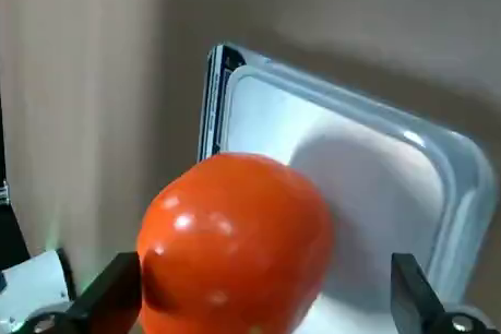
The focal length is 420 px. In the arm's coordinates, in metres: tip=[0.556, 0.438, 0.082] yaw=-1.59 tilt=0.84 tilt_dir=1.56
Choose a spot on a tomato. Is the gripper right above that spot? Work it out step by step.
Tomato: at (237, 259)
Going straight down, the gripper lands at: (268, 256)
Error right in the picture ≈ 0.005 m, after correcting for the viewing angle (in raw pixels, the point is left of the landing spot)
Error up in the picture ≈ 0.007 m
Picture right, in the arm's axes = (cos(yaw), sin(yaw)) = (cos(-1.59), sin(-1.59)) = (-0.019, -1.000)
Picture up, in the arm's axes = (-sin(yaw), cos(yaw)) = (1.000, -0.019)
Move = error right × picture right + error up × picture up = 0.005 × (-0.019, -1.000) + 0.007 × (1.000, -0.019) = (0.007, -0.005) m
Target = tip + move = (0.556, 0.438) + (0.007, -0.005) = (0.563, 0.433) m
Length of the move = √(0.007² + (-0.005)²) = 0.009 m
Lined up (within 0.02 m)? 0.009 < 0.02, so yes
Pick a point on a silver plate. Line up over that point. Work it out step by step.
Silver plate: at (361, 194)
Going straight down, the gripper lands at: (268, 256)
Error right in the picture ≈ 0.006 m
Error up in the picture ≈ 0.014 m
Picture right, in the arm's axes = (cos(yaw), sin(yaw)) = (cos(-1.59), sin(-1.59)) = (-0.019, -1.000)
Picture up, in the arm's axes = (-sin(yaw), cos(yaw)) = (1.000, -0.019)
Move = error right × picture right + error up × picture up = 0.006 × (-0.019, -1.000) + 0.014 × (1.000, -0.019) = (0.014, -0.006) m
Target = tip + move = (0.556, 0.438) + (0.014, -0.006) = (0.570, 0.432) m
Length of the move = √(0.014² + (-0.006)²) = 0.015 m
Already lined up (within 0.02 m)? 0.015 < 0.02, so yes
